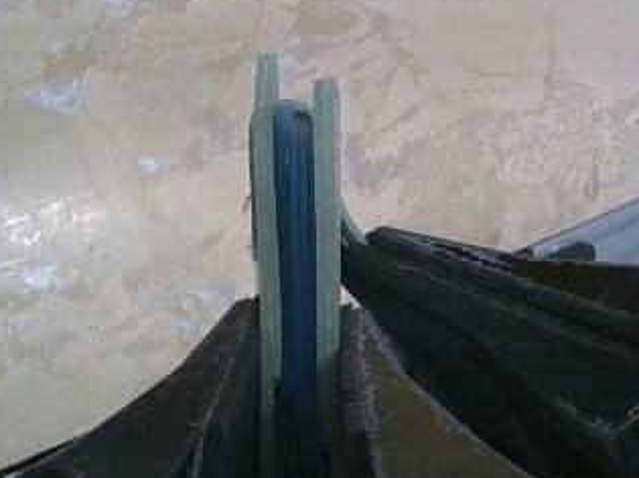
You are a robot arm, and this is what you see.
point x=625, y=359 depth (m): 0.12
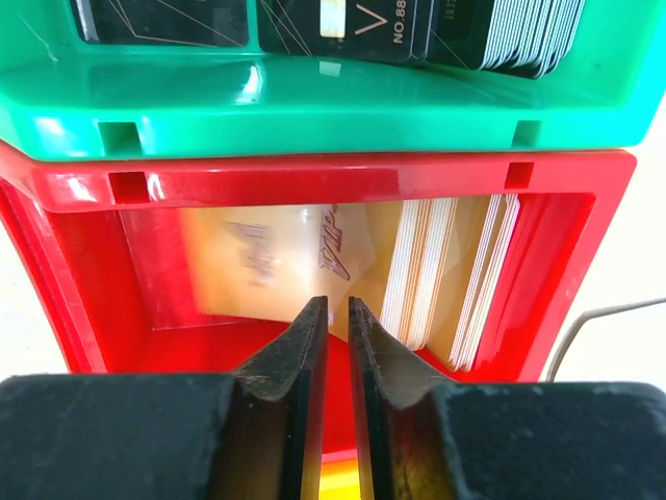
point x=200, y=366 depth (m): 0.18
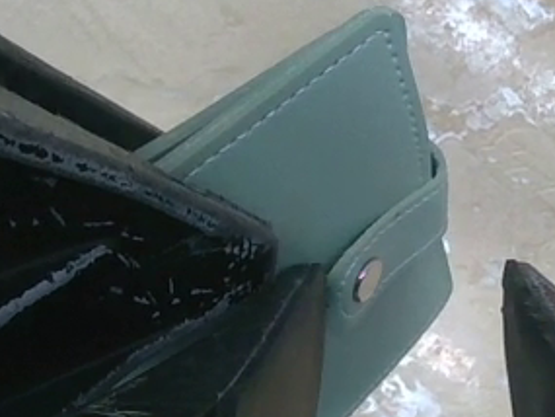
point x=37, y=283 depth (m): 0.10
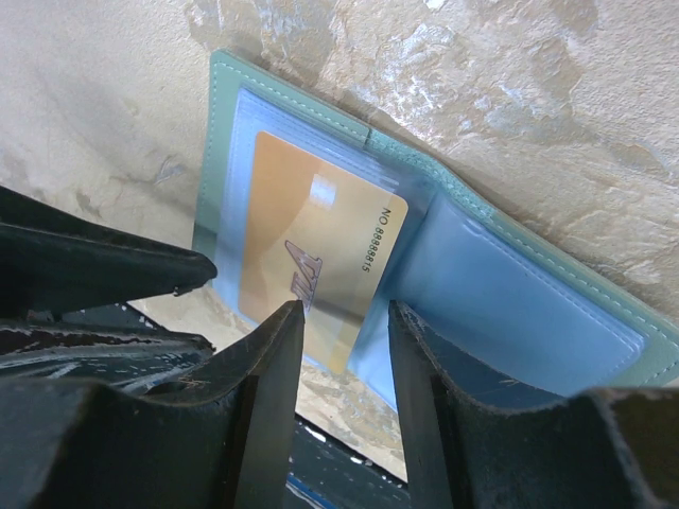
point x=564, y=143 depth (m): 0.10
